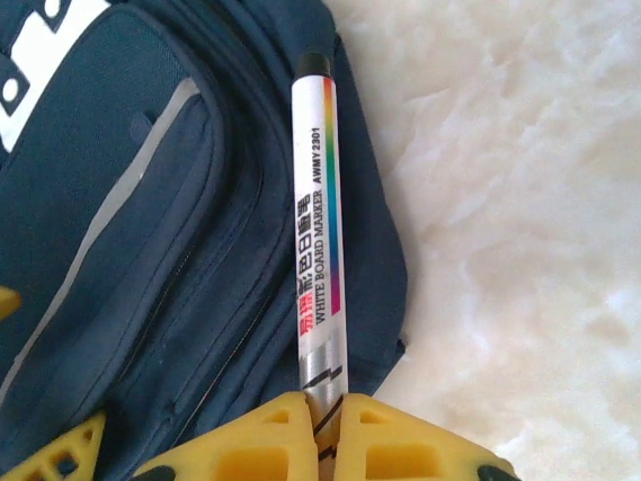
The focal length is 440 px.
[request] Which is further off, the spot at column 626, row 157 or the whiteboard marker seen at column 319, row 235?
[reply] The spot at column 626, row 157.
[request] Which is further off, the spot at column 32, row 140 or the spot at column 544, row 210?
[reply] The spot at column 32, row 140.
[request] Distance, the whiteboard marker seen at column 319, row 235 to the spot at column 638, row 189 in inches? No need to be exact.
[reply] Approximately 6 in.
[request] How much distance separates the camera from the spot at column 201, row 370 in inches? No need to be exact.
[reply] Approximately 7 in.
[request] I'd like to know the distance between the spot at column 445, row 311 and the spot at column 626, row 157. Give it in inches. No need to be exact.
[reply] Approximately 4 in.
[request] What distance is the spot at column 549, row 192 from the camera at in inches? No need to be exact.
[reply] Approximately 7 in.
[request] Need depth of the spot at column 638, row 189 from the camera. Give it in inches. No need to be exact.
[reply] Approximately 7 in.
[request] Quick one: depth of the spot at column 445, row 311 in inches? No need to be exact.
[reply] Approximately 8 in.
